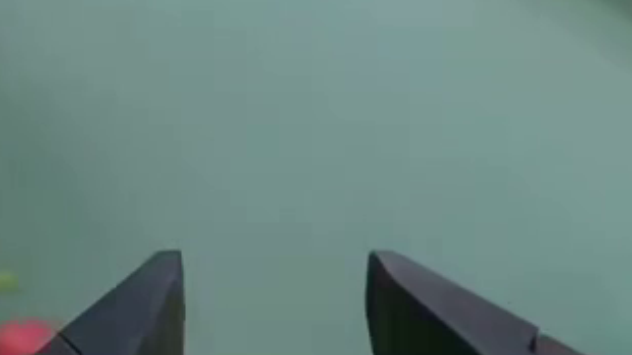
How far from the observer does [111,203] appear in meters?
0.38

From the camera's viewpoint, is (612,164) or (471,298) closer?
(471,298)

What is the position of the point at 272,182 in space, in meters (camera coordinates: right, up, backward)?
(-0.026, -0.003, -0.377)

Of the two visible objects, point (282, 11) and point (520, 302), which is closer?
point (520, 302)

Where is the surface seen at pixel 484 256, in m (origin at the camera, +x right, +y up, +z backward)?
(0.083, -0.039, -0.349)

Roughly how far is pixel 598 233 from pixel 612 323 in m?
0.04

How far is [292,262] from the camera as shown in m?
0.36

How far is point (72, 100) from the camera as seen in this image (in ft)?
1.36

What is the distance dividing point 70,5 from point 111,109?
0.10 metres

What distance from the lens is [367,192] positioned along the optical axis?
0.37 metres

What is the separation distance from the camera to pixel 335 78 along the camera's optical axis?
1.309ft

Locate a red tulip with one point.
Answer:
[15,343]

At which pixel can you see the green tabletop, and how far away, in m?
(337, 64), 0.403 m

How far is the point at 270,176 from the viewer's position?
1.240 feet

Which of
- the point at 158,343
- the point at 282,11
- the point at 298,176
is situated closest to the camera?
the point at 158,343

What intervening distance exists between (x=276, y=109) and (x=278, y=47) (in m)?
0.04

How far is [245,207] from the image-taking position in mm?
372

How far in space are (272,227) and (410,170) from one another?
8.1 cm

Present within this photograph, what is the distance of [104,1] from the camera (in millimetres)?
444
